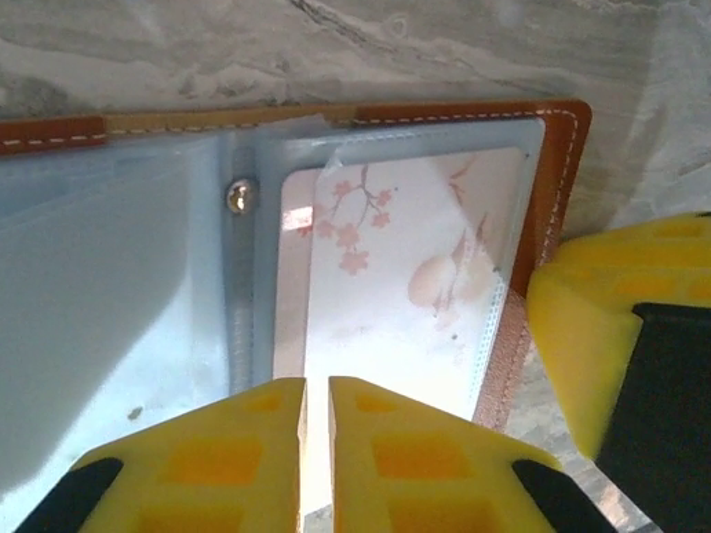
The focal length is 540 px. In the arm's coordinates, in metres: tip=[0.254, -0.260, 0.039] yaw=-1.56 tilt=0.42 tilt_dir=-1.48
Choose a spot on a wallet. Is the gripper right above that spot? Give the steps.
Wallet: pixel (80, 278)
Spot straight below the gripper: (286, 354)
Gap right in the image ≈ -0.034 m
Gap up in the image ≈ 0.023 m
Image right, in the arm's axes = (cos(yaw), sin(yaw)) = (cos(-1.56), sin(-1.56)) = (0.011, -1.000)
Image up, in the arm's axes = (-sin(yaw), cos(yaw)) = (1.000, 0.011)
Move = gap right * image right + gap up * image up = -0.034 * (0.011, -1.000) + 0.023 * (1.000, 0.011) = (0.023, 0.034) m
Target = tip + move = (0.254, -0.260) + (0.023, 0.034) = (0.277, -0.226) m
Length of the move = sqrt(0.023^2 + 0.034^2) = 0.041 m
Lined up (within 0.02 m)? 0.041 >= 0.02, so no
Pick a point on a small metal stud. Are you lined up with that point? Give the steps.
Small metal stud: pixel (243, 189)
Spot straight below the gripper: (286, 354)
Gap right in the image ≈ -0.006 m
Gap up in the image ≈ 0.034 m
Image right, in the arm's axes = (cos(yaw), sin(yaw)) = (cos(-1.56), sin(-1.56)) = (0.011, -1.000)
Image up, in the arm's axes = (-sin(yaw), cos(yaw)) = (1.000, 0.011)
Move = gap right * image right + gap up * image up = -0.006 * (0.011, -1.000) + 0.034 * (1.000, 0.011) = (0.034, 0.006) m
Target = tip + move = (0.254, -0.260) + (0.034, 0.006) = (0.288, -0.254) m
Length of the move = sqrt(0.034^2 + 0.006^2) = 0.035 m
Lined up (within 0.02 m)? 0.035 >= 0.02, so no
